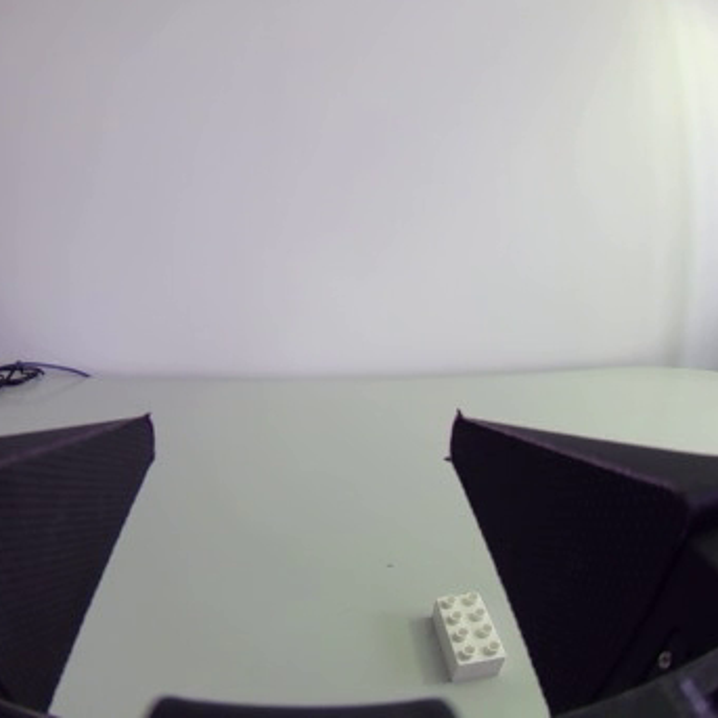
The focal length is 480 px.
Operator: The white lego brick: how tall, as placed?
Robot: It stands 2.1 cm high.
